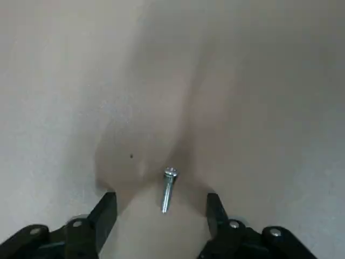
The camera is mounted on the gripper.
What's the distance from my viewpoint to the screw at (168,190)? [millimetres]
149 mm
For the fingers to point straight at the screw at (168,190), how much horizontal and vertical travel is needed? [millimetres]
right by 5 mm and up by 10 mm
